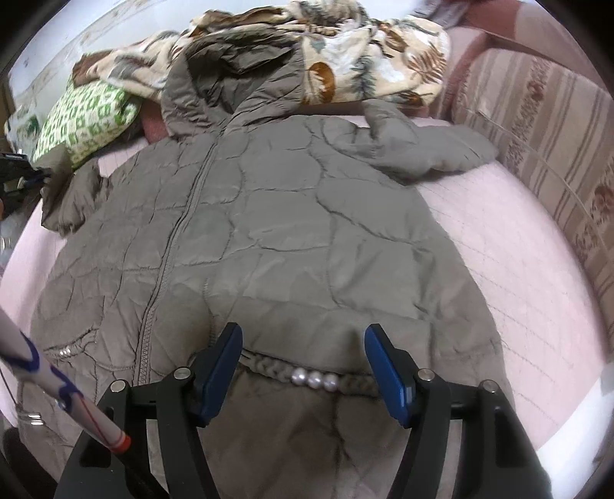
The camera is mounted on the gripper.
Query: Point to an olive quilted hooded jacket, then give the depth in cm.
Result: (269, 215), 23 cm
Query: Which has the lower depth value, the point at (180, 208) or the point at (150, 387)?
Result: point at (150, 387)
